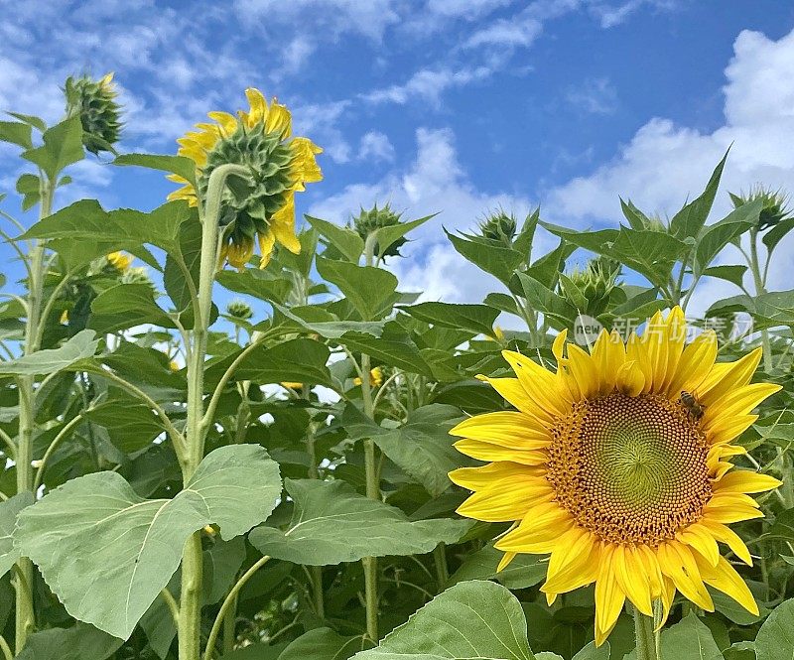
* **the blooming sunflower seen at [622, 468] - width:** 17cm
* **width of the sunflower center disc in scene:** 8cm
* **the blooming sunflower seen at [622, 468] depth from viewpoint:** 69cm
